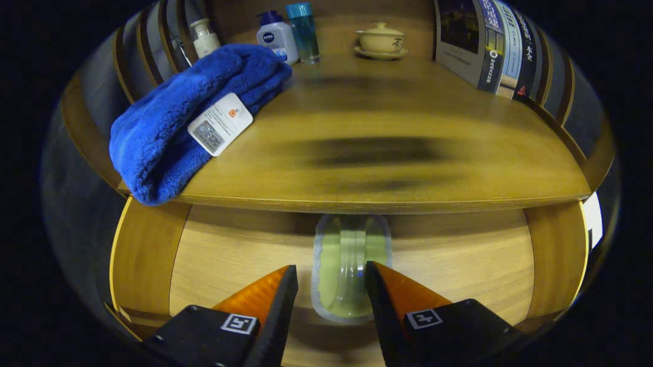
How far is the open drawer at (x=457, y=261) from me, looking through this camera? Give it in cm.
16.9
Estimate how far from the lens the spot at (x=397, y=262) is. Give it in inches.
7.2
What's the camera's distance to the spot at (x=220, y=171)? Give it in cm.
12.1
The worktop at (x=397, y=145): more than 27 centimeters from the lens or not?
no
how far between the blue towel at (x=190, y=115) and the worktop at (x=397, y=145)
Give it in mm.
136
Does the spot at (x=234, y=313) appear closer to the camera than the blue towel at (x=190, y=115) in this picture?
yes
